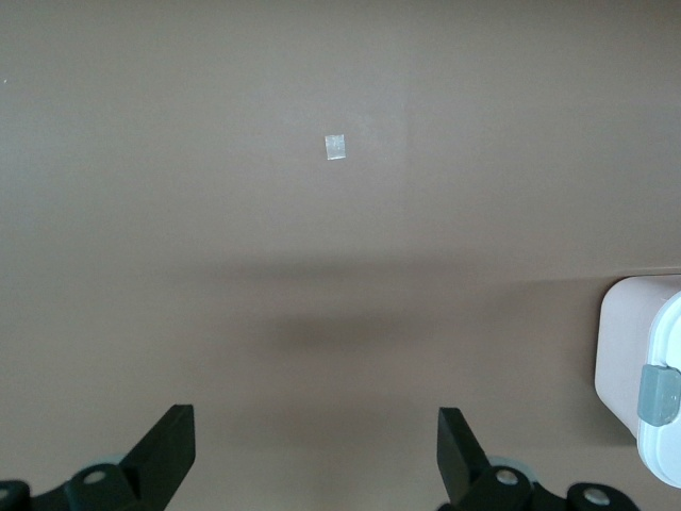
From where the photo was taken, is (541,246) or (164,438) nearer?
(164,438)

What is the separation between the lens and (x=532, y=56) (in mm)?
507

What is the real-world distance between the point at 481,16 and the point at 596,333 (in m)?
0.45

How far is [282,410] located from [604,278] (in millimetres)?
487

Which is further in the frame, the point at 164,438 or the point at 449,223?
the point at 449,223

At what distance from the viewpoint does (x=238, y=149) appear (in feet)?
1.73

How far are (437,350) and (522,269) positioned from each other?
16.1 cm

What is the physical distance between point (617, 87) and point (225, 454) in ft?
2.40

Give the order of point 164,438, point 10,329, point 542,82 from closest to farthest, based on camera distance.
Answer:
point 164,438 → point 542,82 → point 10,329

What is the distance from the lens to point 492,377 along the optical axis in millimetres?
588

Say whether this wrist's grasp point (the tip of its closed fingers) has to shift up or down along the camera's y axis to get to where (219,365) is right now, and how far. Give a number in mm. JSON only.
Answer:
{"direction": "down", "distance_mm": 87}

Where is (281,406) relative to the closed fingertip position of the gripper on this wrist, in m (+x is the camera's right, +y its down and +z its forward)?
(-0.080, 0.149, 0.431)

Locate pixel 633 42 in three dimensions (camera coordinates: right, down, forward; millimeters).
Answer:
(357, -269, 505)

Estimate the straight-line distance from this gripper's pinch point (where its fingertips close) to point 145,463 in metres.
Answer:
0.07

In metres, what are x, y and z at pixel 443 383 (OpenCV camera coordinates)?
(0.142, 0.177, 0.590)

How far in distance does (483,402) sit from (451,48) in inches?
18.97

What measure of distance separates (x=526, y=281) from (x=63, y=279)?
2.069ft

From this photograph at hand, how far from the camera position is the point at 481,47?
504mm

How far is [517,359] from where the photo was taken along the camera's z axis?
1.911ft

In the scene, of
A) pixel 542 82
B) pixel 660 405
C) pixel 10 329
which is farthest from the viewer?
pixel 10 329

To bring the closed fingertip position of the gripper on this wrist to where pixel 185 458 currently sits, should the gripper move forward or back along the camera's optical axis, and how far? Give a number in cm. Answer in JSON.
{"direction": "back", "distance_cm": 2.1}

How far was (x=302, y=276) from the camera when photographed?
55.8 centimetres

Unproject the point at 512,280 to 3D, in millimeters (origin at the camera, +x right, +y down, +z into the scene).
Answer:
(229, 28, 560)

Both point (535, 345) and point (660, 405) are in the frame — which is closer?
point (660, 405)

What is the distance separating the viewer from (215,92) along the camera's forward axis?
51.3 centimetres

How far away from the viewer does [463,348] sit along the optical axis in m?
0.58

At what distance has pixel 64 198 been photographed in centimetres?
53.7
